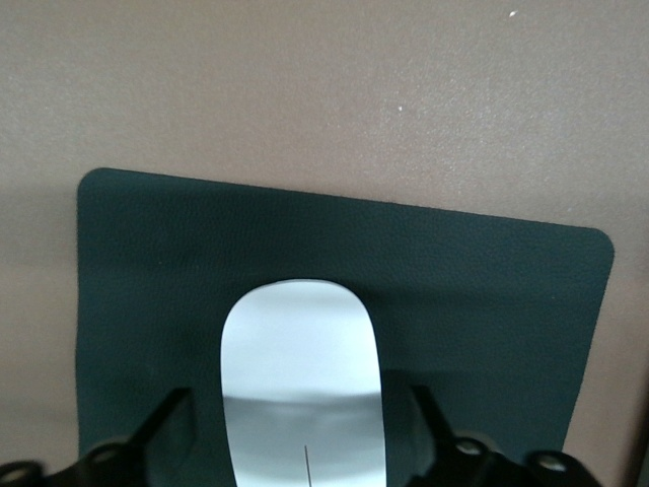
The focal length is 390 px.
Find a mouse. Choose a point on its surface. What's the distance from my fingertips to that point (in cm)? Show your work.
Where the fingertips would meet: pixel (303, 396), depth ≈ 16.4 cm
Mouse: pixel (300, 374), depth ≈ 14.2 cm
Ahead = object depth - fingertip depth = 14.2 - 16.4 = -2.2 cm
Right of the fingertips ≈ 0.1 cm
Down from the fingertips ≈ -1.6 cm
Distance = sqrt(ahead^2 + right^2 + down^2) = sqrt((-2.2)^2 + 0.1^2 + (-1.6)^2) = 2.7 cm
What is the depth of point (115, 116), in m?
0.144
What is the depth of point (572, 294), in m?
0.155
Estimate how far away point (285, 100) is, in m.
0.142
